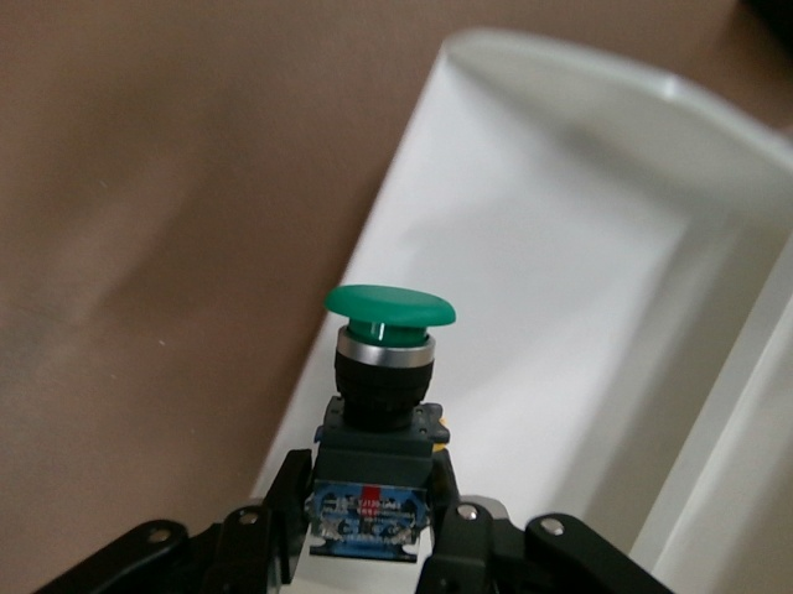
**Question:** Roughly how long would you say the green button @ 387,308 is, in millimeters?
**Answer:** 32 mm, roughly.

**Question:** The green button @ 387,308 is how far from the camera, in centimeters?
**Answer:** Roughly 12.7 cm from the viewpoint.

